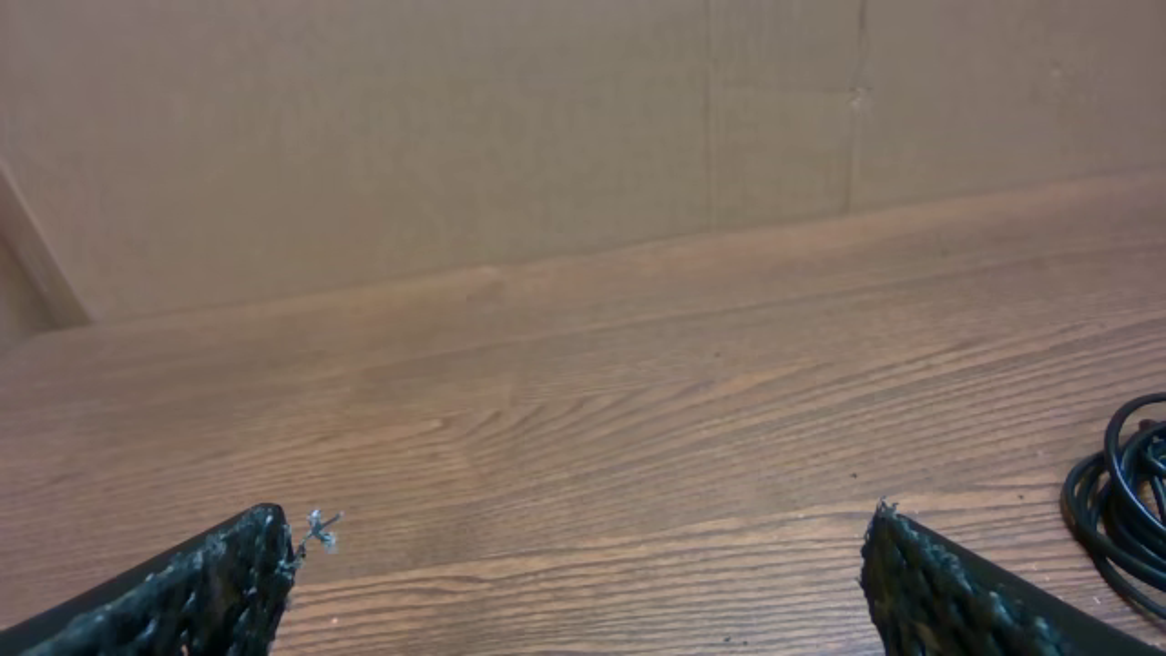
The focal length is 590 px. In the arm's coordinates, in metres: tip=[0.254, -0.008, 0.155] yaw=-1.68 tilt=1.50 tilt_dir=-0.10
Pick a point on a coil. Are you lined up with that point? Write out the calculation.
Coil: at (1130, 492)
Where the gripper would land, going straight down: below the image
Offset right in the image ≈ 0.222 m
Offset up in the image ≈ 0.119 m
Image right, in the arm's axes = (cos(yaw), sin(yaw)) = (cos(-1.68), sin(-1.68)) = (-0.109, -0.994)
Image up, in the arm's axes = (-sin(yaw), cos(yaw)) = (0.994, -0.109)
Move = offset right · image right + offset up · image up = 0.222 · (-0.109, -0.994) + 0.119 · (0.994, -0.109) = (0.094, -0.234) m
Goal = tip + move = (0.254, -0.008) + (0.094, -0.234) = (0.348, -0.242) m
Distance to move = √(0.094² + (-0.234)²) = 0.252 m
Lined up (within 0.02 m)? 0.252 ≥ 0.02, so no
